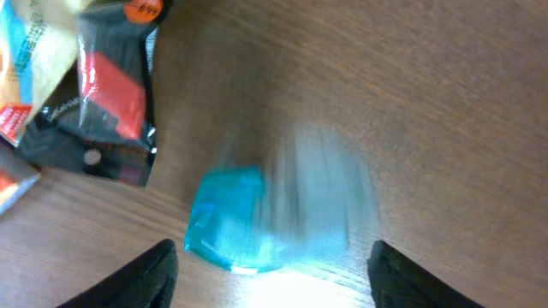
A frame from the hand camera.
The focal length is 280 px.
Prompt: How much does the wrist need to advance for the fingertips to be even with the packet at pixel 37,20? Answer in a sentence.
Response: In the pointing direction, the distance still to close between the jaws and the packet at pixel 37,20 is 9.1 centimetres.

Prompt: Still short of the dark snack pack at pixel 90,136 after the jaws advance 4.5 centimetres straight ahead?
Response: Yes

Prompt: Is the dark snack pack at pixel 90,136 leftward or rightward of the gripper? Answer in a sentence.
Response: The side of the gripper that the dark snack pack at pixel 90,136 is on is the left.

Prompt: In this picture, the packet at pixel 37,20 is left of the gripper or right? Answer in a sentence.
Response: To reach the packet at pixel 37,20, the hand has to go left.

